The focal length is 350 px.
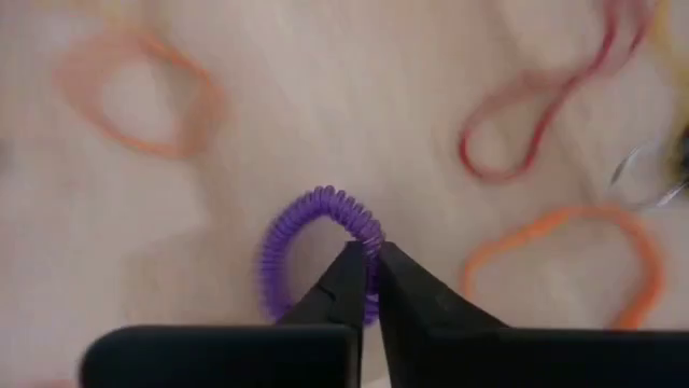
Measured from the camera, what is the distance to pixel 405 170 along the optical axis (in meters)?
0.131

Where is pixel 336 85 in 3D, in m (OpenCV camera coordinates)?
(-0.002, -0.043, 0.137)

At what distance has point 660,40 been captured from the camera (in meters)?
0.123

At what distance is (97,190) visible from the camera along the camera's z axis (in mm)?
146

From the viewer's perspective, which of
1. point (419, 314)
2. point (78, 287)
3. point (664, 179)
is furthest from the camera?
point (78, 287)

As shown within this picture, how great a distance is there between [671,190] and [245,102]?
159 millimetres

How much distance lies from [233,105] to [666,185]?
16.3 centimetres

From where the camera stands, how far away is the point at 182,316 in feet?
0.455

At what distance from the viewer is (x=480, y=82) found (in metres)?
0.130

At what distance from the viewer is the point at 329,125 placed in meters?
0.136

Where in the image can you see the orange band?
(560, 259)

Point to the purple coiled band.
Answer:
(321, 250)

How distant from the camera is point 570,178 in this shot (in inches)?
4.89

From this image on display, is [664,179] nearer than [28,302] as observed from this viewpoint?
Yes

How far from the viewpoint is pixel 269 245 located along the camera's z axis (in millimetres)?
132

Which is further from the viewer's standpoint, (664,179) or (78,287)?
(78,287)

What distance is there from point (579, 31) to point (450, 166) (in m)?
0.068

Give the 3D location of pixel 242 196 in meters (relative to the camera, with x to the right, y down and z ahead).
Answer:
(-0.039, 0.000, 0.138)

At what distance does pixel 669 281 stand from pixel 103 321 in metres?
0.213
